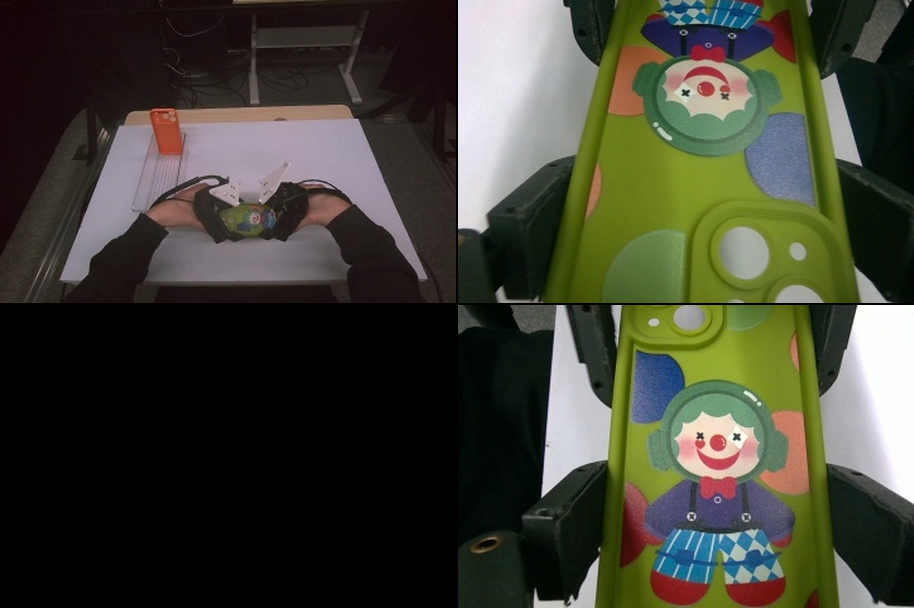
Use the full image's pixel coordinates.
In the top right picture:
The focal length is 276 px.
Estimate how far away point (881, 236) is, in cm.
6.0
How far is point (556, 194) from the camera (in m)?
0.067
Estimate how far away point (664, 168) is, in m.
0.074
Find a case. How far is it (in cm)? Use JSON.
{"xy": [685, 183], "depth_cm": 7.2}
